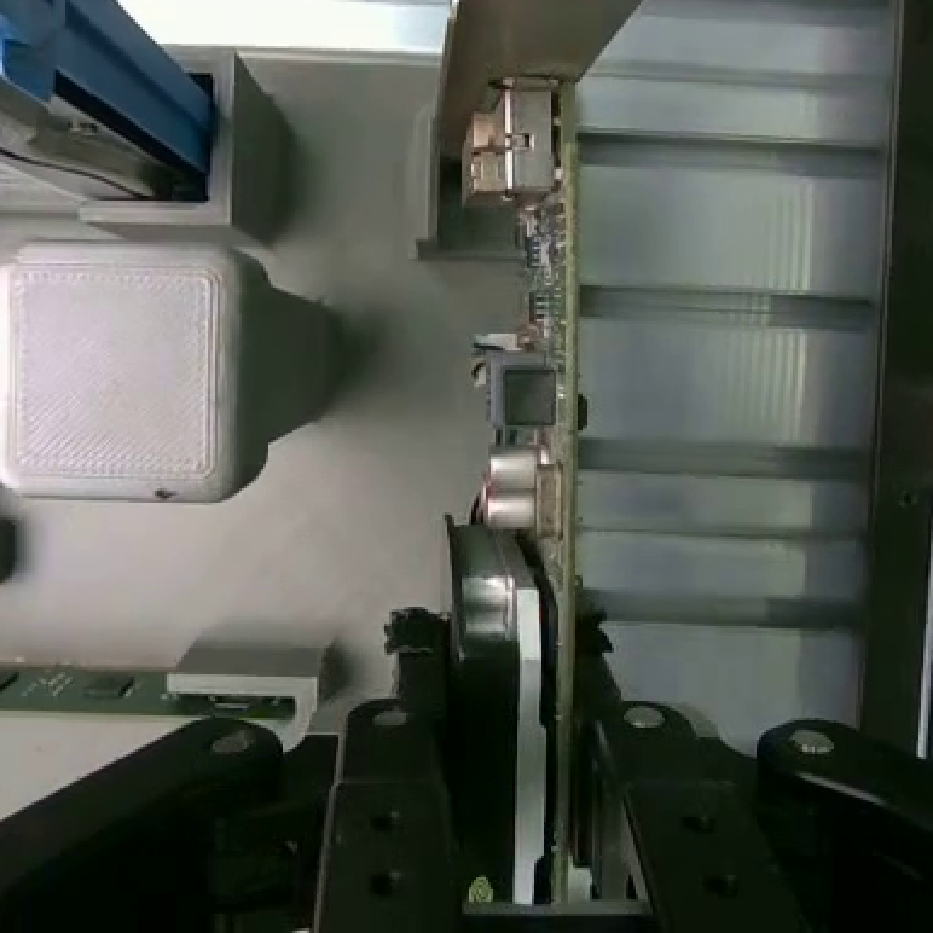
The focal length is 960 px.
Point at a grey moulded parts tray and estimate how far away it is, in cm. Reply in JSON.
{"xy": [153, 363], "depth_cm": 10.3}
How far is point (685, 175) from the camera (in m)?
0.248
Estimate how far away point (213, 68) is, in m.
0.203
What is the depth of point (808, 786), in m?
0.096
